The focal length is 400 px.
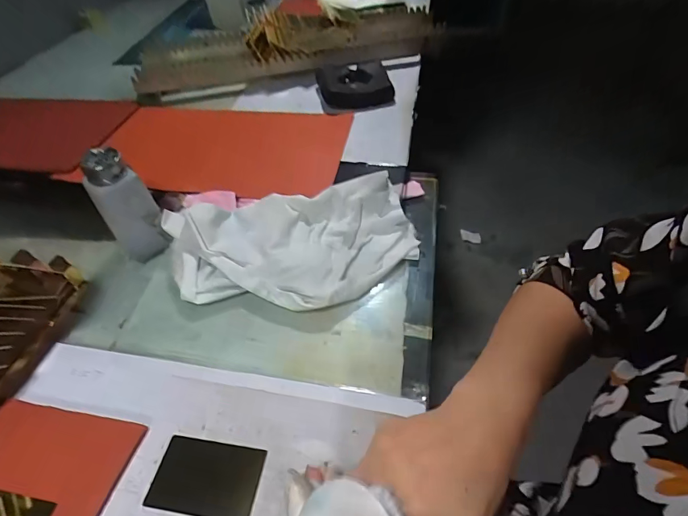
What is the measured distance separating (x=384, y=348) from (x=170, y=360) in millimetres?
210

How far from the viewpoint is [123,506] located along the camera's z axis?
0.31 meters

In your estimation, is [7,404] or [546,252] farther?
[546,252]

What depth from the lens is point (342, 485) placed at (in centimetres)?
21.0

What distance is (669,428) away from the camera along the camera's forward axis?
168 millimetres

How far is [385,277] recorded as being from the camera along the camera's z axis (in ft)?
1.45

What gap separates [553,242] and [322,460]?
4.434 feet

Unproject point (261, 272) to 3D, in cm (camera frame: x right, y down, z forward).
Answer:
(-9.0, 1.6, 43.5)

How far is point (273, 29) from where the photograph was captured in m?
0.75

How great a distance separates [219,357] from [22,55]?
130.2cm

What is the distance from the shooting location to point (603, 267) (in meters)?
0.29

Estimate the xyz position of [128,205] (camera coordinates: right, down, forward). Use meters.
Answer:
(-0.240, -0.058, 0.445)

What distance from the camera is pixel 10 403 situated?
0.37 m

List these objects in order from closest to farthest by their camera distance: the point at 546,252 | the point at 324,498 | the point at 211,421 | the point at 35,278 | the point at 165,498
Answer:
the point at 324,498
the point at 165,498
the point at 211,421
the point at 35,278
the point at 546,252

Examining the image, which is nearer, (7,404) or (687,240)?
(687,240)

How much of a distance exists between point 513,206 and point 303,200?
839mm

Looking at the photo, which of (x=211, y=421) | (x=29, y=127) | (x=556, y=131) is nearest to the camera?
(x=211, y=421)

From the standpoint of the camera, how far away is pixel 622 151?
101.0 centimetres

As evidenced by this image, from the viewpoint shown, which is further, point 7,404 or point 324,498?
point 7,404

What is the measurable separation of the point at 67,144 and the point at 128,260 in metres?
0.34

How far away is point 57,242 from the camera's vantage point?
0.53 metres

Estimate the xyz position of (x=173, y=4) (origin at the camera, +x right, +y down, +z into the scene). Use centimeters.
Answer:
(-49.7, -73.8, 116.3)

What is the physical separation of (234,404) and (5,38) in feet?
4.47
